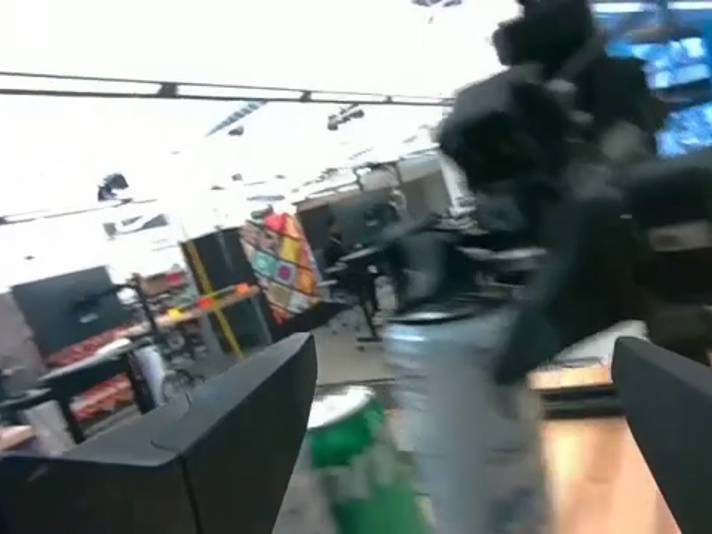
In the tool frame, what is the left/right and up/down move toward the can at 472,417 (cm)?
Right by 0.8 cm / down by 5.6 cm.
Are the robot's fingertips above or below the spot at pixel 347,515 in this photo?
Above.
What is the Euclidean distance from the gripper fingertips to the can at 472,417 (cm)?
7.6 cm.
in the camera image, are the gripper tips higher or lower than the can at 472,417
Higher.
